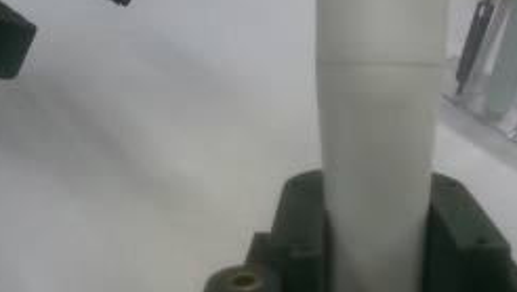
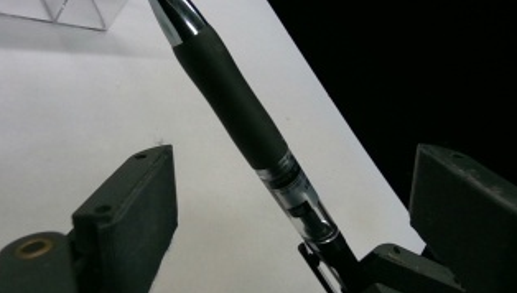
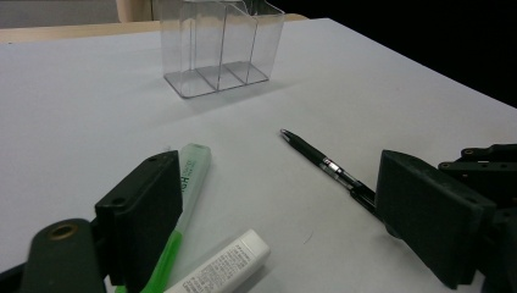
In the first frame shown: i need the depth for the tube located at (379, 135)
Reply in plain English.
Around 75 mm.
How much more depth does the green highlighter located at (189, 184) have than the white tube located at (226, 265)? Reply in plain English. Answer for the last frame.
46 mm, approximately.
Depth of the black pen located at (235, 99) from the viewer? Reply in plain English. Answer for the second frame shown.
About 86 mm.
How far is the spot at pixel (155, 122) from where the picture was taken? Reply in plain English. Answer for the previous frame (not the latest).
Maybe 264 mm.
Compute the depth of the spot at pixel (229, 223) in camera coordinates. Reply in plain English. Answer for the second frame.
262 mm, roughly.
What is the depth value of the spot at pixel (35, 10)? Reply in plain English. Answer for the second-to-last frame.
Its depth is about 229 mm.
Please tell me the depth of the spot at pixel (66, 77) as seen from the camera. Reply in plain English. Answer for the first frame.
Maybe 293 mm.
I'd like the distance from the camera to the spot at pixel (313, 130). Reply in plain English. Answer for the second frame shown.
I'd say 444 mm.
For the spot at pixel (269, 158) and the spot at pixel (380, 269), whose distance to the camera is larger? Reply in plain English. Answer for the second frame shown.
the spot at pixel (380, 269)
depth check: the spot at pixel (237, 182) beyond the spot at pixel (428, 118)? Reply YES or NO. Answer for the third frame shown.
NO.
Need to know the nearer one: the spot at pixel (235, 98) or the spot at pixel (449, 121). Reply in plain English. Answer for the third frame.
The spot at pixel (235, 98), by the look of it.
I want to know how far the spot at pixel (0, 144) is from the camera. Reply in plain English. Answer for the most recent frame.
Its depth is about 203 mm.
